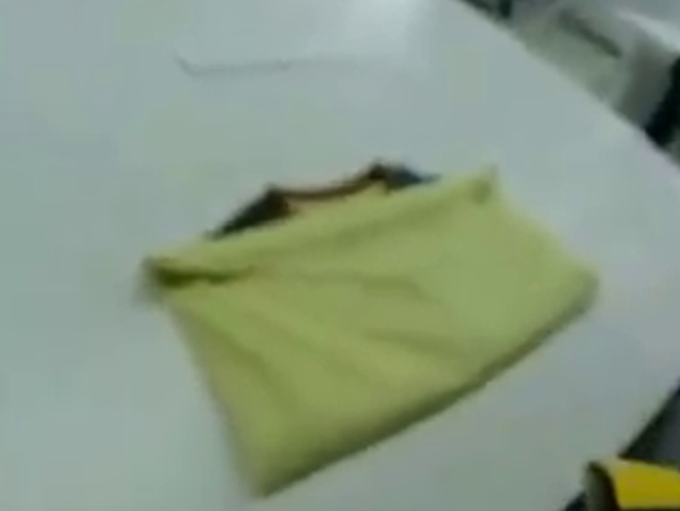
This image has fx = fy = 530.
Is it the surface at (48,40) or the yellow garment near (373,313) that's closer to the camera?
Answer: yellow garment near (373,313)
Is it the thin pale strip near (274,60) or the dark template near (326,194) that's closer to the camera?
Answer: dark template
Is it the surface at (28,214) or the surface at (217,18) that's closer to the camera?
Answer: surface at (28,214)
